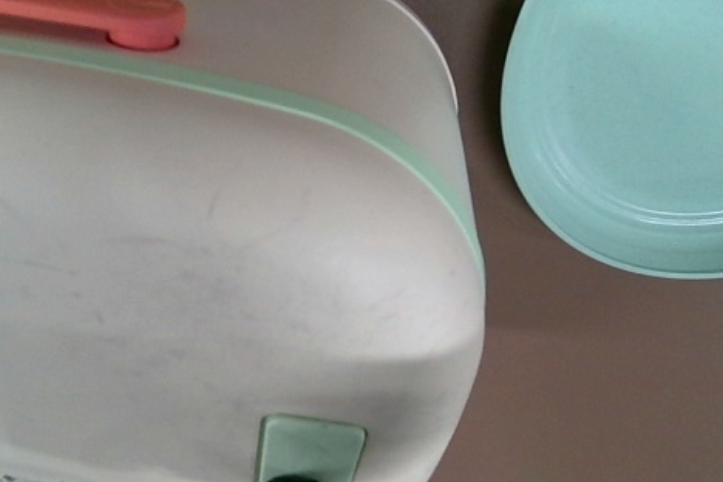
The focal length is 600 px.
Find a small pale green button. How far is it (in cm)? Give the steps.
Pixel: (320, 450)
Endpoints: (258, 449), (355, 474)
Size in pixels = √((355 - 258)² + (474 - 449)²) = 100 px
True size ≈ 2.6 cm
Depth = focal length · true size / size in pixels = 600 · 2.6 / 100 = 15.6 cm
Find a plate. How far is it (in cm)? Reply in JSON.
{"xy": [663, 91], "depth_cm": 25.6}
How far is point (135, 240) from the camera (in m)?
0.115
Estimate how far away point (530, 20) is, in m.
0.232
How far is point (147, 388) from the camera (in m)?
0.139
